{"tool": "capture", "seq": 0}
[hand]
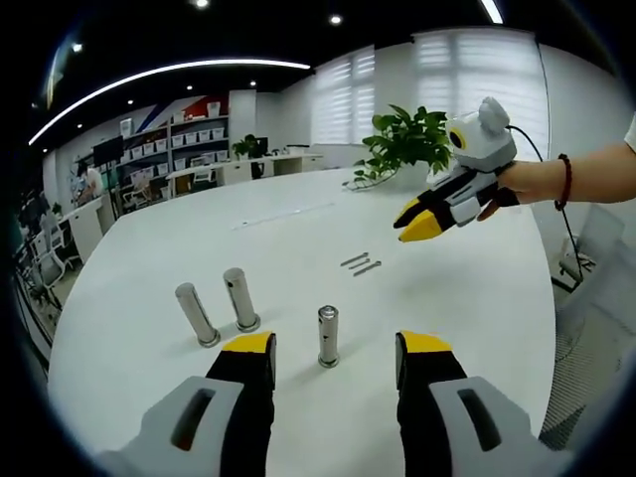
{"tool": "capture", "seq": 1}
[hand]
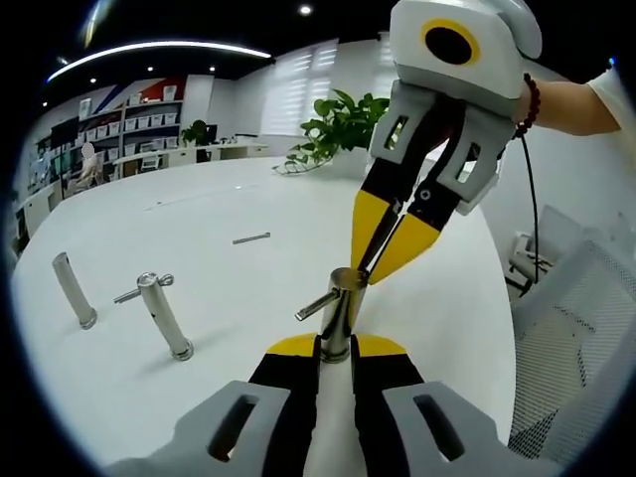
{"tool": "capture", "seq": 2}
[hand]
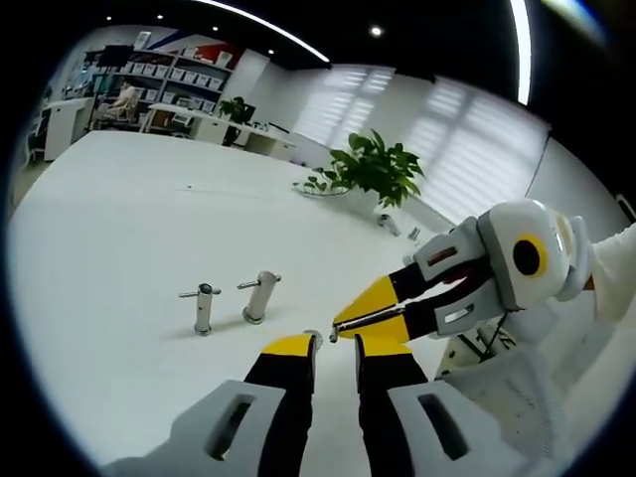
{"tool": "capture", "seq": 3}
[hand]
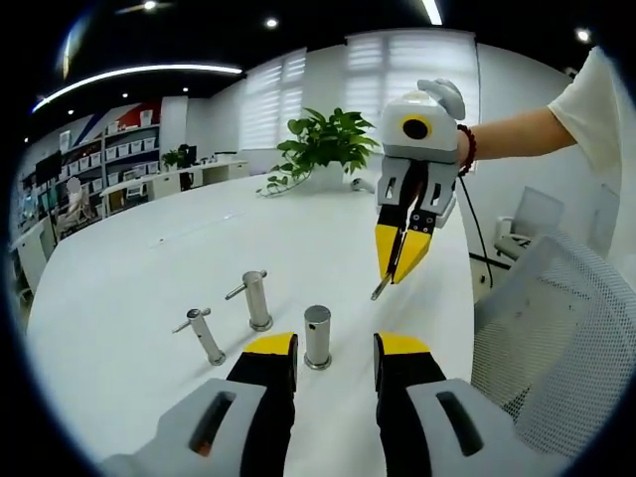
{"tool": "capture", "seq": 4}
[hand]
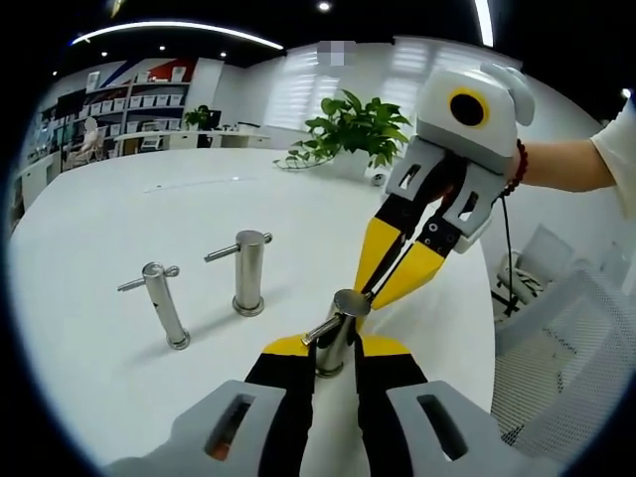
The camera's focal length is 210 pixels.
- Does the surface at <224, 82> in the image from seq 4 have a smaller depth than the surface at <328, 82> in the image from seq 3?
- no
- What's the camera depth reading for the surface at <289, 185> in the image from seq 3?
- 0.813m
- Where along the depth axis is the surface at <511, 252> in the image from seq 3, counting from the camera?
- 1.178m
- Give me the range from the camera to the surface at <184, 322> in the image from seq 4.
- 0.120m
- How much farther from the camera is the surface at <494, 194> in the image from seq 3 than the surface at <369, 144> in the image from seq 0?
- 0.958m
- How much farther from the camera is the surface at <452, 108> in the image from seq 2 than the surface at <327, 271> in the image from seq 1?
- 1.729m
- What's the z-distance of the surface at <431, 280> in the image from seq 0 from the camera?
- 0.266m
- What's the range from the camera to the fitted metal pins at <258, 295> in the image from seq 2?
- 0.202m
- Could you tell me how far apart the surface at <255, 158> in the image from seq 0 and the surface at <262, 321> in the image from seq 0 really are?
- 3.441m
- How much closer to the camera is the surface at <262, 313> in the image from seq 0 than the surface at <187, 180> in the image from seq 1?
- 0.286m
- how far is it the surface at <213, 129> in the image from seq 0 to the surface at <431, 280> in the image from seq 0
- 5.294m
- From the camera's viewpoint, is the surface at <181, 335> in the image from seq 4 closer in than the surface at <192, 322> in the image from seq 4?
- yes
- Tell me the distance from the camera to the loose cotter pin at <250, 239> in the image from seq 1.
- 0.251m
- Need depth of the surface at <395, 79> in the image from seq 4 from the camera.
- 1.966m
